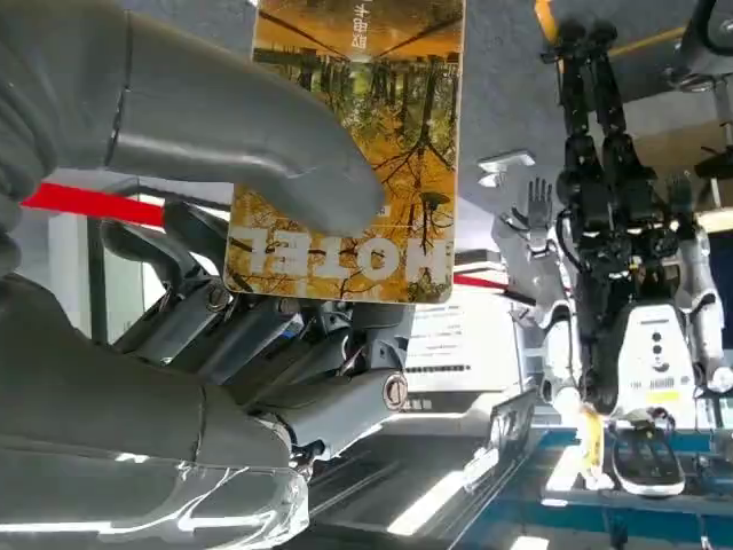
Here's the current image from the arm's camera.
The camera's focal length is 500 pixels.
Depth to the spot at [707, 320], please.
around 1.79 metres
camera-to-spot at [473, 67] minus camera-to-spot at [638, 307]?
around 0.57 metres
distance camera the spot at [625, 456]
around 1.78 metres
How far away from the viewer does the spot at [654, 293] sit?
around 1.76 metres
distance from camera to the spot at [605, 254]?
around 1.75 metres
